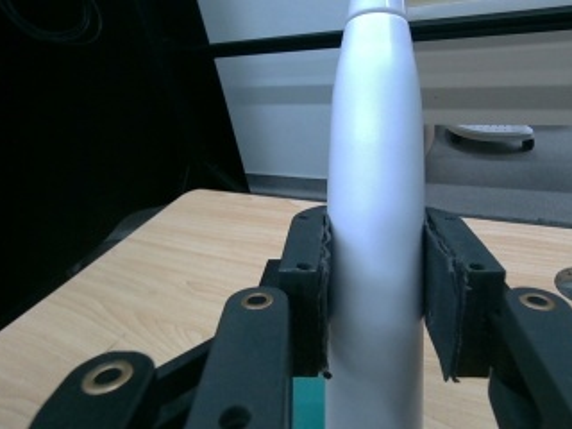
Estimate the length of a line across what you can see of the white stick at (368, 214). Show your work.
Actual size ≈ 2.3 cm
Edges: (329, 214), (422, 215)
Size in the image = √((422 − 329)² + (215 − 214)²) = 93 px
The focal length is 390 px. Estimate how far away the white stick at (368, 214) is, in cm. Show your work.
Depth = focal length × actual size ÷ size in the image = 390 × 2.3 ÷ 93 = 9.6 cm
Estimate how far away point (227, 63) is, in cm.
141.9
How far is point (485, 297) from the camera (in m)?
0.07
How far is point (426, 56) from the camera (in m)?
1.25
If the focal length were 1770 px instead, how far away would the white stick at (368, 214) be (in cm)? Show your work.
Depth = focal length × actual size ÷ size in the image = 1770 × 2.3 ÷ 93 = 43.8 cm
